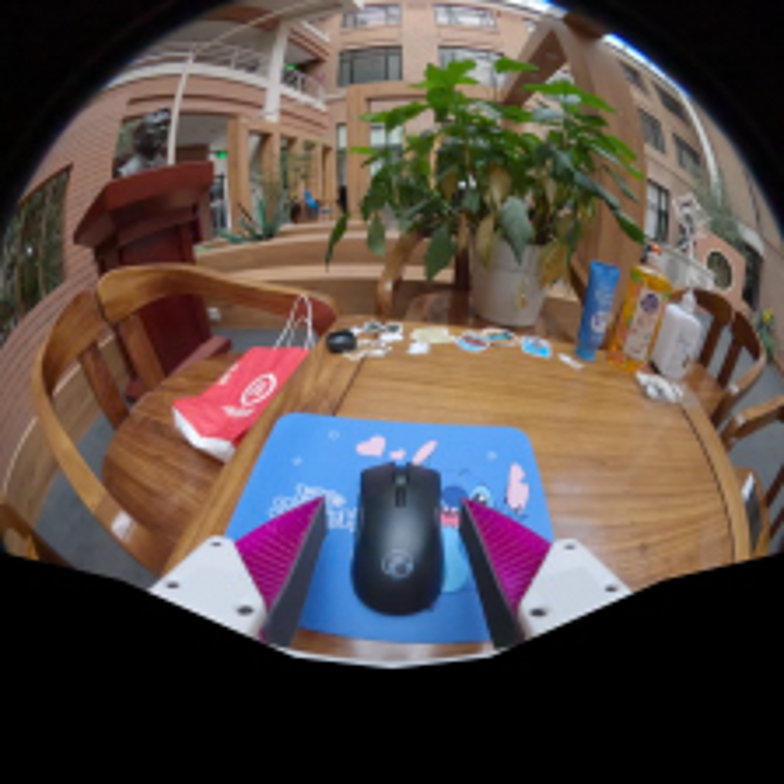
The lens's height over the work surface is 22 cm.
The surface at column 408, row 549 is 4 cm above the work surface.
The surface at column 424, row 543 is 3 cm above the work surface.
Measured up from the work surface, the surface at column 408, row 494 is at 4 cm.
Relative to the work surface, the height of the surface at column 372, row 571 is 3 cm.
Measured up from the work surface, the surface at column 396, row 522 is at 4 cm.
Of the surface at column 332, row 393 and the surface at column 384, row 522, the surface at column 332, row 393 is lower.
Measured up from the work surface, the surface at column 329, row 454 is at 0 cm.
